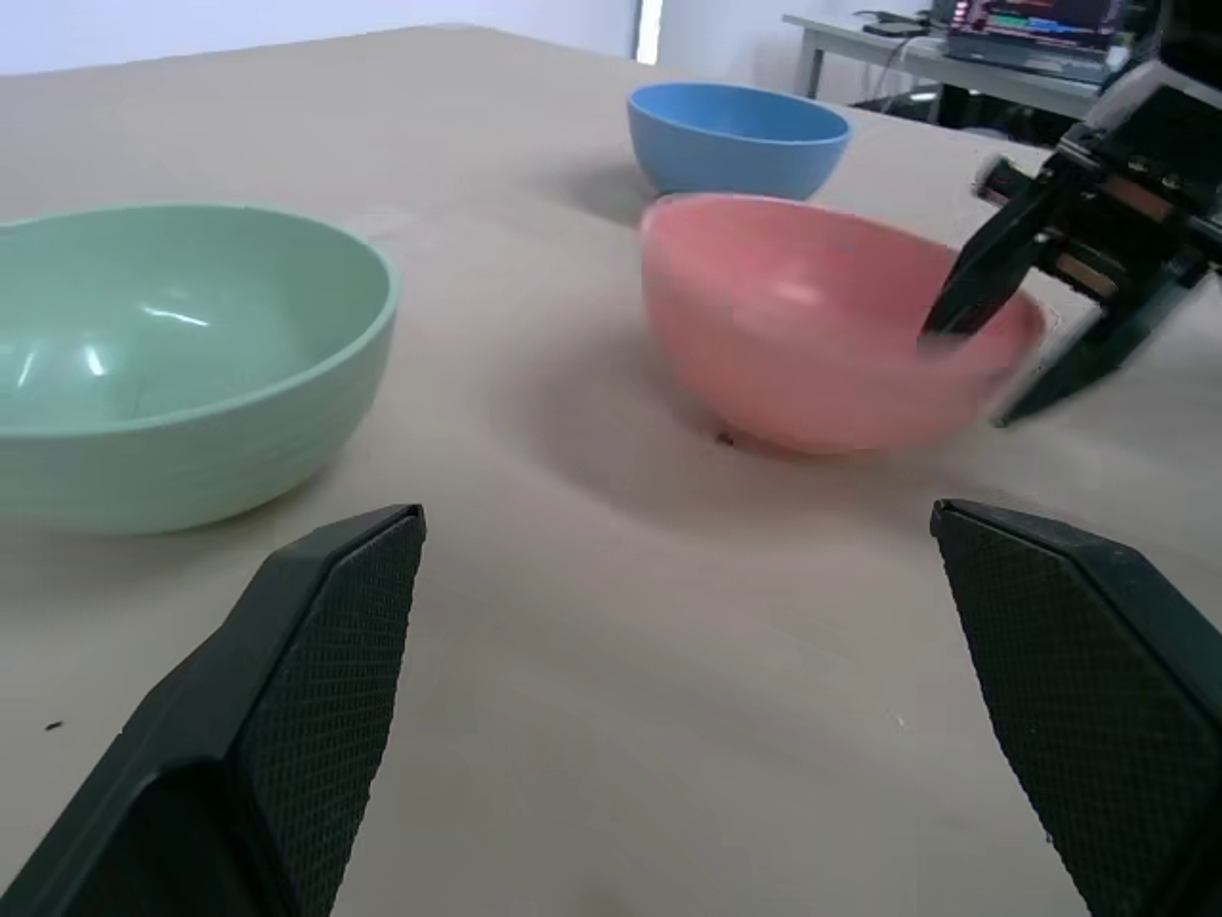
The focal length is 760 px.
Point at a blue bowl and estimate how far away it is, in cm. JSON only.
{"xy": [701, 134], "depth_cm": 39.2}
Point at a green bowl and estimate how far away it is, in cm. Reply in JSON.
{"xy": [193, 352], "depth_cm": 26.7}
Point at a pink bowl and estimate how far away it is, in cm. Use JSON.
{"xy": [787, 306], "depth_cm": 32.3}
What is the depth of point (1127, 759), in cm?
6.7
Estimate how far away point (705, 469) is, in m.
0.261
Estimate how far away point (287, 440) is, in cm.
18.9
